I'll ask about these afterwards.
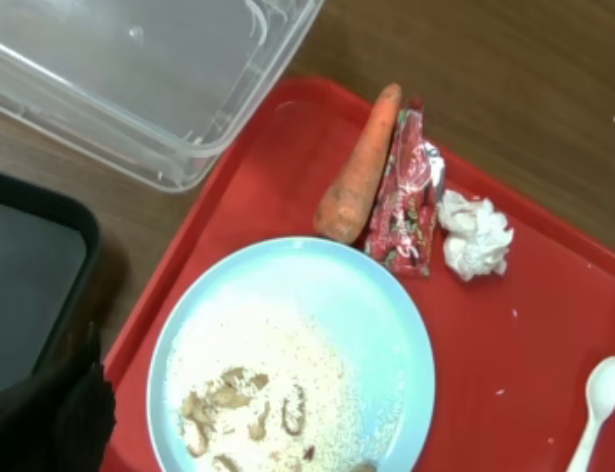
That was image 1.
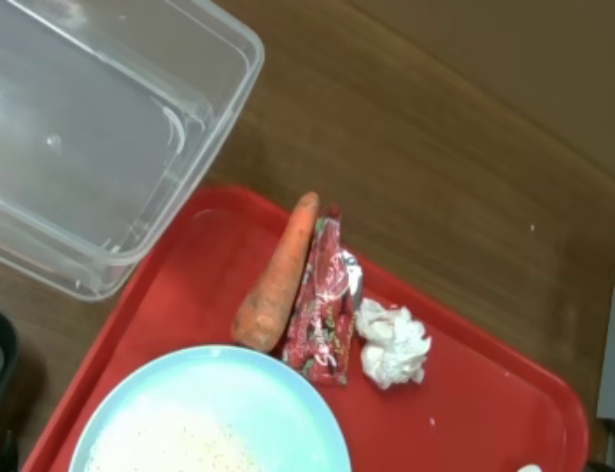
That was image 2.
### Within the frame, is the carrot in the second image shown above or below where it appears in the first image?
below

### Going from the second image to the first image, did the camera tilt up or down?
down

